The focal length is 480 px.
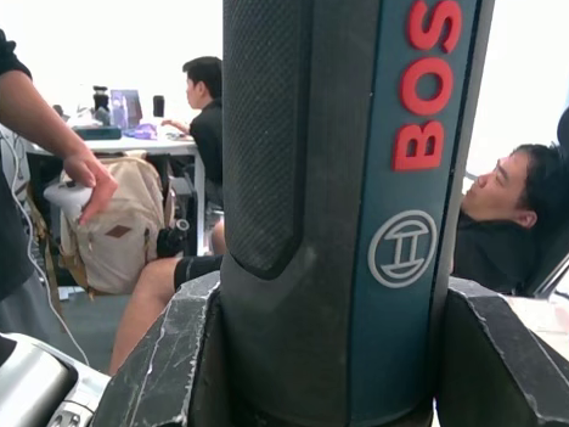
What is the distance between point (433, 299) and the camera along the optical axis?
7.0 centimetres

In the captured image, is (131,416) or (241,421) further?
(241,421)

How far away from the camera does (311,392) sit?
0.070 m

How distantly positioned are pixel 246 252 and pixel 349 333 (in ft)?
0.060

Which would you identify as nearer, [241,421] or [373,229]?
[373,229]

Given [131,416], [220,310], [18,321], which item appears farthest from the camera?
[18,321]

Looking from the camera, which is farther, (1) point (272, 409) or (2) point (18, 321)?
(2) point (18, 321)

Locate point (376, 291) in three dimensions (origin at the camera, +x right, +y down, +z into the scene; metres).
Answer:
(0.012, 0.010, 0.064)

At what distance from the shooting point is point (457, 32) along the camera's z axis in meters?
0.058

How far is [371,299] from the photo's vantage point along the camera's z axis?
0.211 feet

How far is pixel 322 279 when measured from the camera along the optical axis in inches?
2.47

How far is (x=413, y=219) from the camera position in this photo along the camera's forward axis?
0.063 m

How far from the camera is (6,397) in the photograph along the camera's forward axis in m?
0.279

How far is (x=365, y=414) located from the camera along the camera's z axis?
7.2 cm

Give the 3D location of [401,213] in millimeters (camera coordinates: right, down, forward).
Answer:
(15, 0, 62)

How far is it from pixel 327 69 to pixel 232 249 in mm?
30

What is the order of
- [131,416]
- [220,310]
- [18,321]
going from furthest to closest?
[18,321] > [220,310] > [131,416]

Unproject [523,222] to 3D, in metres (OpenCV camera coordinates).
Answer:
(0.518, 0.019, 1.028)

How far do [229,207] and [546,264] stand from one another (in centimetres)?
111.3

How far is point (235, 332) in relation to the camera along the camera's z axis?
0.075 m

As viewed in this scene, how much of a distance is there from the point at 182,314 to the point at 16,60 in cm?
82.8

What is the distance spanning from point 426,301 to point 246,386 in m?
0.032
